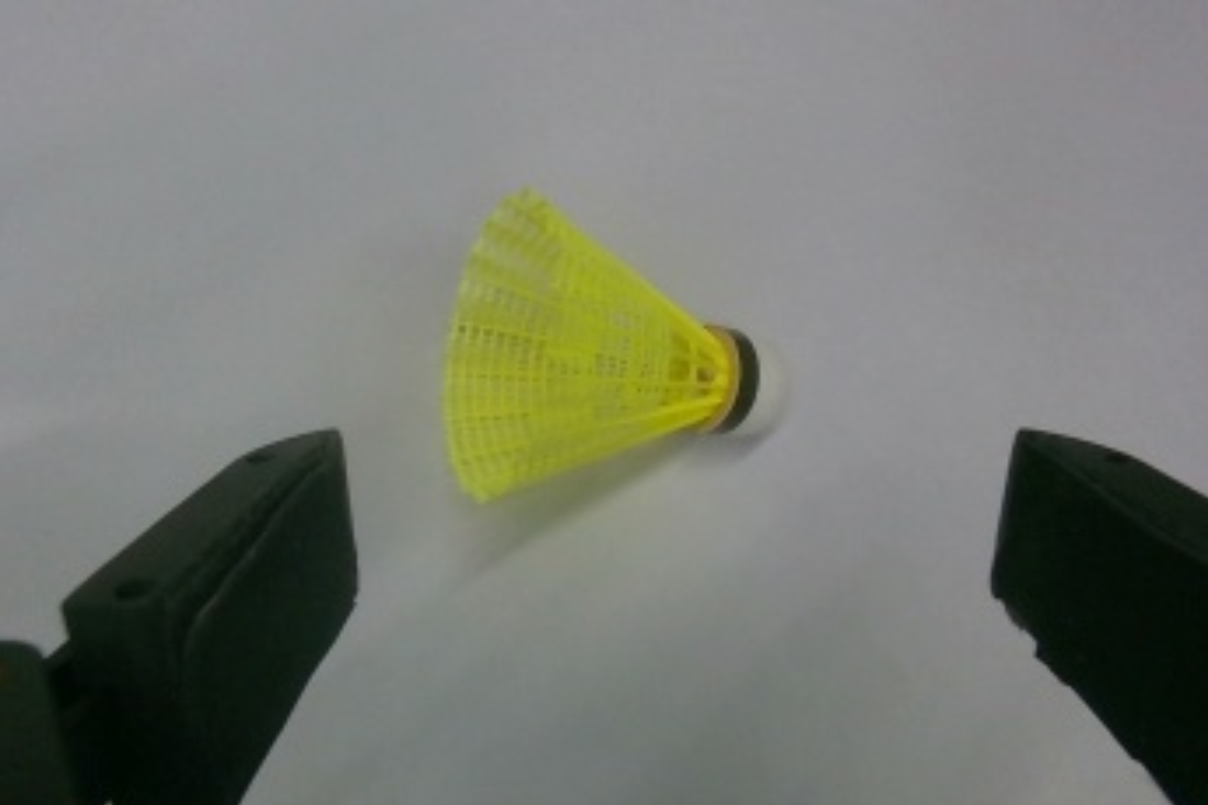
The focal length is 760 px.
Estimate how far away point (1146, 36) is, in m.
0.307
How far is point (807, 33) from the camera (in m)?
0.260
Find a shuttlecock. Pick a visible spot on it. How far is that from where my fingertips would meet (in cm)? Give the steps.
Where the fingertips would meet: at (668, 463), depth ~ 11.2 cm
Shuttlecock: at (593, 358), depth ~ 14.8 cm
Ahead = object depth - fingertip depth = 14.8 - 11.2 = 3.6 cm
Right of the fingertips ~ -1.1 cm
Down from the fingertips ~ -1.8 cm
Distance = sqrt(ahead**2 + right**2 + down**2) = sqrt(3.6**2 + (-1.1)**2 + (-1.8)**2) = 4.2 cm
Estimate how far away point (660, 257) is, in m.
0.214
